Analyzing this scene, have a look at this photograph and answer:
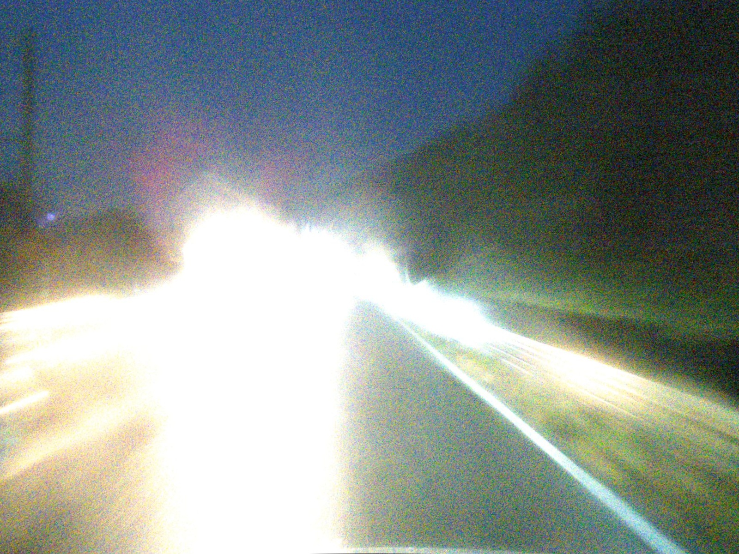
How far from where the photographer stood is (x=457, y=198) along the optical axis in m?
56.0

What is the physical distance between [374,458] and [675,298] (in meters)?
7.97

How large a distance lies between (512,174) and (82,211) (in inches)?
847

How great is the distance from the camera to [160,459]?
623cm

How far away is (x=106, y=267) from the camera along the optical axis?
72.2ft

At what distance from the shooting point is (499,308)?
22.6 m

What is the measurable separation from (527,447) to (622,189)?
15.4m

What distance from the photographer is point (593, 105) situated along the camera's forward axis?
30332 millimetres

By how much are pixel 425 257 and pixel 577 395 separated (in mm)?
70505

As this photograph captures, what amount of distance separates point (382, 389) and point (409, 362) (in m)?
3.28

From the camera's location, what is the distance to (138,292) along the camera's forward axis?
25.7 m

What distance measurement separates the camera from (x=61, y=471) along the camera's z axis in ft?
19.3

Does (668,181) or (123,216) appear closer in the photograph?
(668,181)

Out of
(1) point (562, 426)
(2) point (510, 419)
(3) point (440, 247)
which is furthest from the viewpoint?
(3) point (440, 247)

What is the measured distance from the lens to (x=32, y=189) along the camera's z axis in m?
24.3

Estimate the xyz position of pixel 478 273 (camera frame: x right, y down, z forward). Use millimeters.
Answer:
(5253, -129, 35834)

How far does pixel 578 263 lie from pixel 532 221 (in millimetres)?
9195

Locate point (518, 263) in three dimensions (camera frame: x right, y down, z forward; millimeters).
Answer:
(6129, -539, 30553)

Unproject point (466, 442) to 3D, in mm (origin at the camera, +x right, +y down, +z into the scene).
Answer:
(937, 1514, 7189)

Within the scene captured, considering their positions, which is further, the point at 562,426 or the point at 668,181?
the point at 668,181

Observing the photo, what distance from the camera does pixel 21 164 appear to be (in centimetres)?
2421

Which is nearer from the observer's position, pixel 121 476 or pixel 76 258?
pixel 121 476

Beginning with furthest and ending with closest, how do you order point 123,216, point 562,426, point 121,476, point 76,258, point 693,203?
point 123,216, point 76,258, point 693,203, point 562,426, point 121,476
